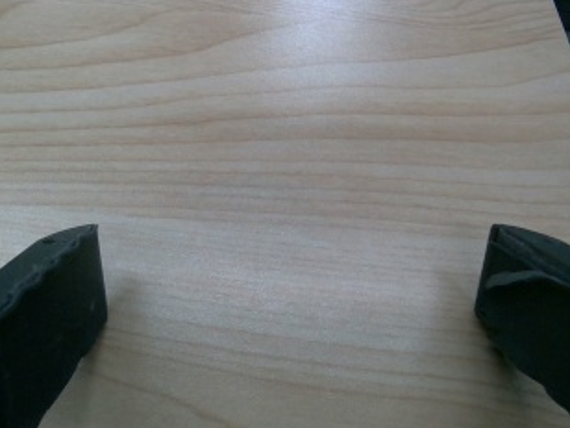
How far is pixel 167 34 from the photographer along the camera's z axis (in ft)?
0.462

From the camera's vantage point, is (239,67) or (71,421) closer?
(71,421)

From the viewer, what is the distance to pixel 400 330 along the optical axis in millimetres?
99

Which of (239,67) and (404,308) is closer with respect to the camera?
(404,308)

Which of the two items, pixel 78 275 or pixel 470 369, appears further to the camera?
pixel 470 369

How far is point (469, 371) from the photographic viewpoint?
0.095 meters

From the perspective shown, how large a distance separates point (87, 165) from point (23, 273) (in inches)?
2.31

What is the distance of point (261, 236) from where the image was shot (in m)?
0.107

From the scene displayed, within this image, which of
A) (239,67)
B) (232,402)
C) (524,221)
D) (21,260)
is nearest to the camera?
(21,260)

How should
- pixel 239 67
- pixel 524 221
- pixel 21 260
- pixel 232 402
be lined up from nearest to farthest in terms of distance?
pixel 21 260 < pixel 232 402 < pixel 524 221 < pixel 239 67

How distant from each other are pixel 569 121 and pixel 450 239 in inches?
2.41

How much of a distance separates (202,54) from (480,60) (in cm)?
9.5

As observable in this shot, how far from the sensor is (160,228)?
4.20 inches

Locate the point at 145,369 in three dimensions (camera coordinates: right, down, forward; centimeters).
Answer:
(-3.2, 3.6, 9.0)

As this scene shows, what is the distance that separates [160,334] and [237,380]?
0.070 feet

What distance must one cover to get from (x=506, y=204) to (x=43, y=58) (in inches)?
6.08

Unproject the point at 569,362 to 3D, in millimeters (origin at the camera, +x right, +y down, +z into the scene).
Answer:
(45, 24, 67)

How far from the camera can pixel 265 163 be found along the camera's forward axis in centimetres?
11.8

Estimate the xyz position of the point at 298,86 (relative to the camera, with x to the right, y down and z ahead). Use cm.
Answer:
(0.4, -4.2, 13.3)

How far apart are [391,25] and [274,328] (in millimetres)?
117

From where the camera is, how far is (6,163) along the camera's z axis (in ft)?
0.370

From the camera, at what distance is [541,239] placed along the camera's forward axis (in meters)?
0.079

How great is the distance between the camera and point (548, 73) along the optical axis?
0.142 metres
